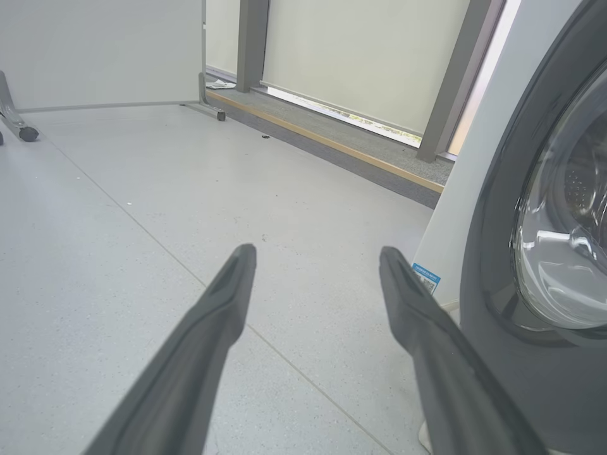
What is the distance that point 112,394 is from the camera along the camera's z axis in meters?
0.53

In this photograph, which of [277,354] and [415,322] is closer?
[415,322]

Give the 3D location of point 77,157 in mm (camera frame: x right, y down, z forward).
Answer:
(-862, -268, 1232)

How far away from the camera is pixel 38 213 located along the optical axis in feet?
2.98

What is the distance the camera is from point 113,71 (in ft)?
4.94

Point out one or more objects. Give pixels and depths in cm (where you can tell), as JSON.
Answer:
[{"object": "window wall", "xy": [353, 56]}, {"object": "wheeled white partition", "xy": [81, 56], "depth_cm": 139.5}]

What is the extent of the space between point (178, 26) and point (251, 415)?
1.74m

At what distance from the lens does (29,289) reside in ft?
2.23

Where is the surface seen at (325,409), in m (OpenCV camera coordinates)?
(0.039, 0.320, 0.555)

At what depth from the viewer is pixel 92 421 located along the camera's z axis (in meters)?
0.49

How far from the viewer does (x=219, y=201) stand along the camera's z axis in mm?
1109

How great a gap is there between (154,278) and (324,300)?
40.3 centimetres

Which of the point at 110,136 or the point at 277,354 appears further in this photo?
the point at 110,136

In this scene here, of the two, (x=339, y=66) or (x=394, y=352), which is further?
(x=339, y=66)

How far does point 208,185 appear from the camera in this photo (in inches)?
47.17

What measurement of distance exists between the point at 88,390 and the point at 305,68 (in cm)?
181.5

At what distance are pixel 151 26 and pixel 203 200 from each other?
101.3 cm

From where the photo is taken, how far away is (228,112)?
6.310 feet
